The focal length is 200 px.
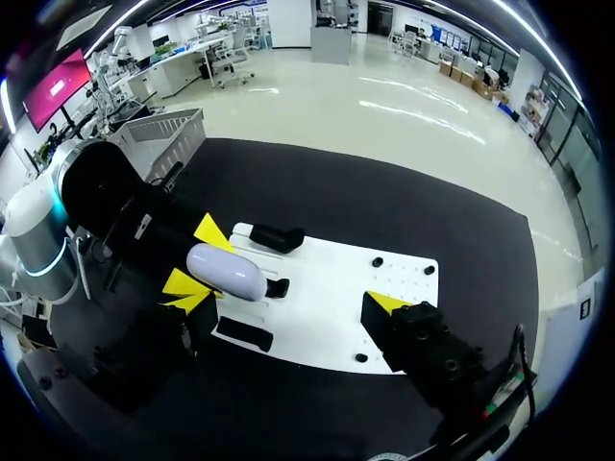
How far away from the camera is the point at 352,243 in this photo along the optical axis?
0.873 ft

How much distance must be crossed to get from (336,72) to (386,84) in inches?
31.98

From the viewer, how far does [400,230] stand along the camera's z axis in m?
0.272

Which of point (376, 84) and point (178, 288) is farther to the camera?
point (376, 84)

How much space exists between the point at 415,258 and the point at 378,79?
132.71 inches

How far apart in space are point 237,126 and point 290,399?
204.5 centimetres

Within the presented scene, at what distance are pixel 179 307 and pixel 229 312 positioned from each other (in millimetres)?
165

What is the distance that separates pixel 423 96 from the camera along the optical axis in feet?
7.082

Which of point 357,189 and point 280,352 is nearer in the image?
point 280,352

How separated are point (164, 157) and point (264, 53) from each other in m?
5.013

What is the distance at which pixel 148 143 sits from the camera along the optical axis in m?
0.438

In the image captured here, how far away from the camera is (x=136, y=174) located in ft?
0.429

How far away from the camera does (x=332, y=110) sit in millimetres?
1838

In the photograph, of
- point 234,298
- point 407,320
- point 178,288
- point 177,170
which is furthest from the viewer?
point 234,298

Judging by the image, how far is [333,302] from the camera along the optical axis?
22.4cm

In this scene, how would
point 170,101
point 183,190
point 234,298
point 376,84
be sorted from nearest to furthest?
point 234,298 < point 183,190 < point 376,84 < point 170,101

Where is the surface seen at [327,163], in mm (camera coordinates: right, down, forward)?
(54, -106, 343)

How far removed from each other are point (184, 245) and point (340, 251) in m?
0.187

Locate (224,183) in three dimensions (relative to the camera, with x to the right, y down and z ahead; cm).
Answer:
(-12.3, -7.0, 33.0)

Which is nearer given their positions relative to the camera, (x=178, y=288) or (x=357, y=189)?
(x=178, y=288)

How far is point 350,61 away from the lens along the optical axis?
9.435 feet

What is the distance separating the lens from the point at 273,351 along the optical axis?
7.80 inches

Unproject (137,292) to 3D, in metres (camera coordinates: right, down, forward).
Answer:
(-0.249, 0.107, 0.235)
